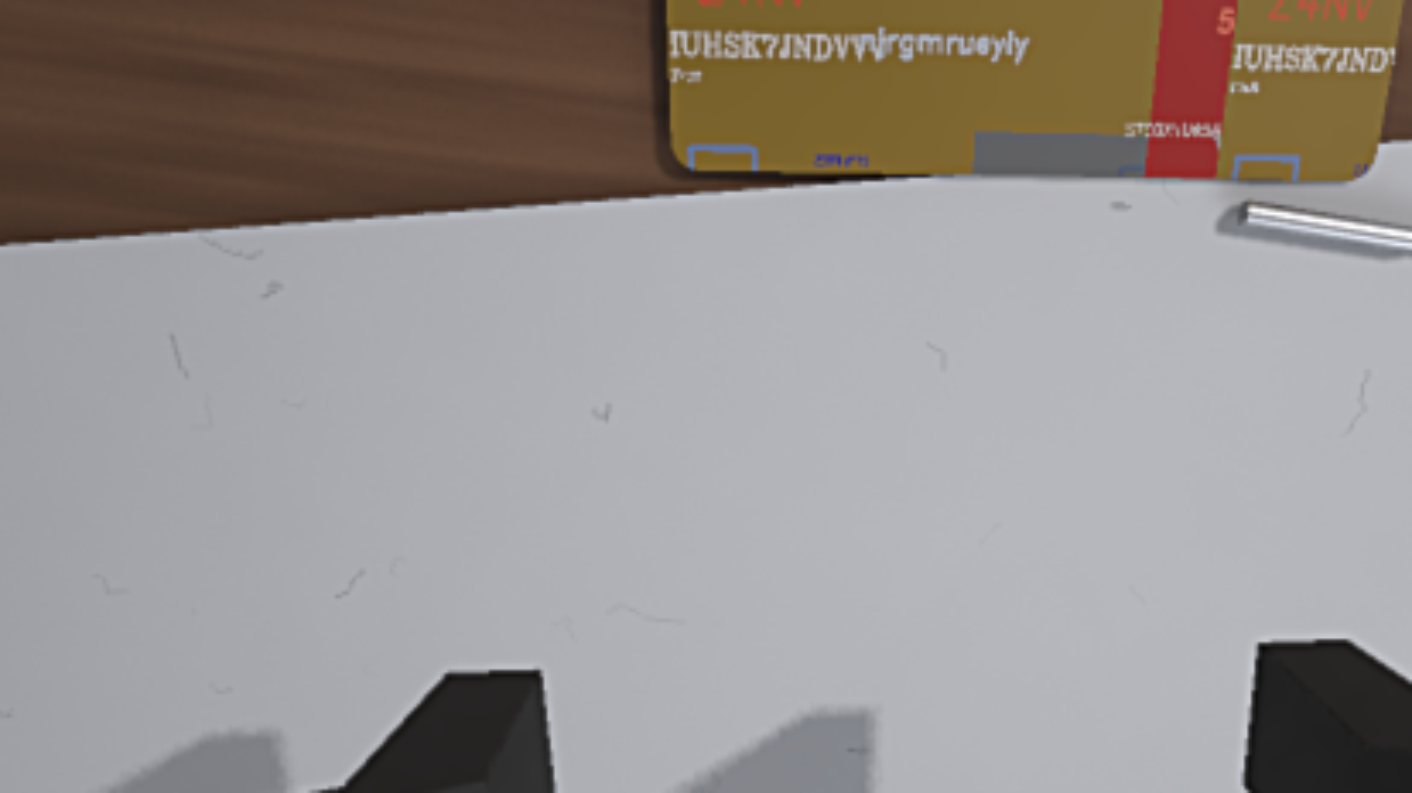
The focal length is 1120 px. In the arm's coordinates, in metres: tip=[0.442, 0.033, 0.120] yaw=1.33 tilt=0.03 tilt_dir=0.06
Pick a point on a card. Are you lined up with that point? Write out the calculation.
Card: pixel (1034, 39)
Where the gripper would land: (868, 574)
Offset right in the picture ≈ 0.020 m
Offset up in the picture ≈ 0.066 m
Picture right, in the arm's axes = (cos(yaw), sin(yaw)) = (cos(1.33), sin(1.33)) = (0.238, 0.971)
Picture up, in the arm's axes = (-sin(yaw), cos(yaw)) = (-0.971, 0.238)
Move = offset right · picture right + offset up · picture up = 0.020 · (0.238, 0.971) + 0.066 · (-0.971, 0.238) = (-0.059, 0.035) m
Goal = tip + move = (0.442, 0.033) + (-0.059, 0.035) = (0.383, 0.068) m
Distance to move = √((-0.059)² + 0.035²) = 0.069 m
Lined up (within 0.02 m)? 0.069 ≥ 0.02, so no
